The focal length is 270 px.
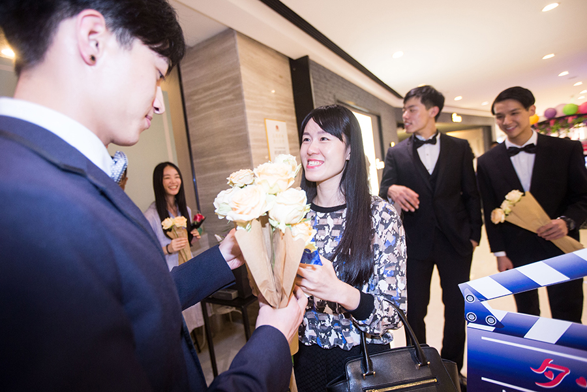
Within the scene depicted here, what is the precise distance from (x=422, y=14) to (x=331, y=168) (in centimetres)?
386

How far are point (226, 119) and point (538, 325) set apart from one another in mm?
3439

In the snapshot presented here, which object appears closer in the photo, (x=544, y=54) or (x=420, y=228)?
(x=420, y=228)

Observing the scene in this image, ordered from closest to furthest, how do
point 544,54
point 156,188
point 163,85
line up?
point 156,188
point 163,85
point 544,54

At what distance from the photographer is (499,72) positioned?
7570mm

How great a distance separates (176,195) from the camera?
3148 millimetres

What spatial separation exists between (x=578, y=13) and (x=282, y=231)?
22.9 feet

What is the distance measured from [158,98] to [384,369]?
1.19m

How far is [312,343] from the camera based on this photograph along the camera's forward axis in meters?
1.35

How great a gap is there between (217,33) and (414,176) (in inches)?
115

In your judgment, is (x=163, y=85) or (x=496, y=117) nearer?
(x=496, y=117)

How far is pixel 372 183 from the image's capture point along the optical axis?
7070 mm

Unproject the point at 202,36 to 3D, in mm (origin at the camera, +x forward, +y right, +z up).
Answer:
(3404, -1140, 1998)

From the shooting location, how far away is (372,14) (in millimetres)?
3730

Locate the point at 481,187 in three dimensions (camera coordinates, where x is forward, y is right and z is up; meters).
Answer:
(2.41, 1.66, 0.08)

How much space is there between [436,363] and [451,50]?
634cm

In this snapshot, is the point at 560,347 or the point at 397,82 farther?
the point at 397,82

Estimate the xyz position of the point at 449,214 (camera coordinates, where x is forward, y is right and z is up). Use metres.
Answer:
(2.24, 1.29, -0.15)

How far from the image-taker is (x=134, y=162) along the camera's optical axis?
321 centimetres

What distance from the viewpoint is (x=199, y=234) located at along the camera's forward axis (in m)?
3.56

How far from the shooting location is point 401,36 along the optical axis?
4.55 m

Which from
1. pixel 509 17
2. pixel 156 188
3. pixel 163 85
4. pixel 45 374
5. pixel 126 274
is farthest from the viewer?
pixel 509 17

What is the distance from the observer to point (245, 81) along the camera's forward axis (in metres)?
3.35
